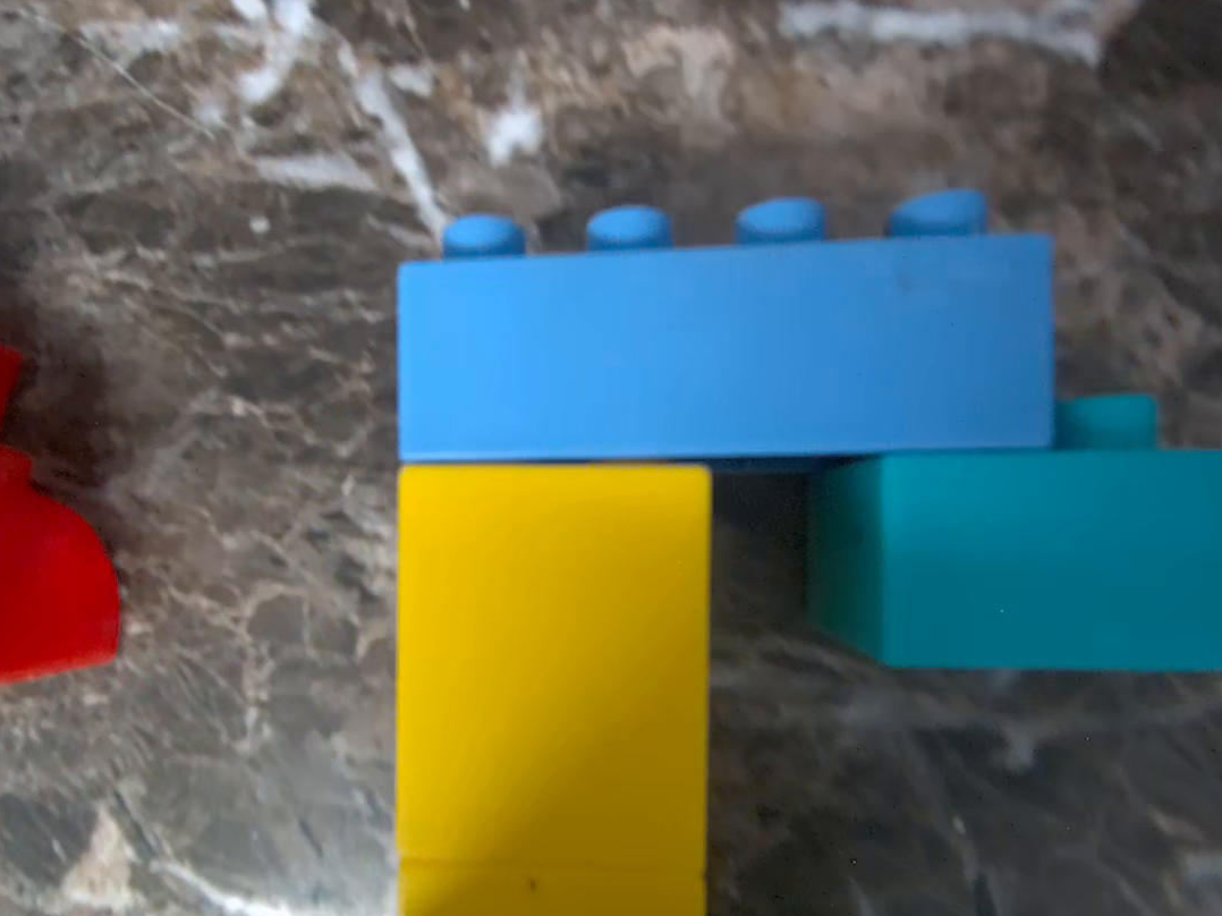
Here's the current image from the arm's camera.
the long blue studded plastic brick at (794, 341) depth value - 7.4 centimeters
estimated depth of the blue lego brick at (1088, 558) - 7.1 centimeters
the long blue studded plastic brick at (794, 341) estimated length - 6.4 centimeters
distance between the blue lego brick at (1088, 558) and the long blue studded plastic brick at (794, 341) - 3.3 centimeters
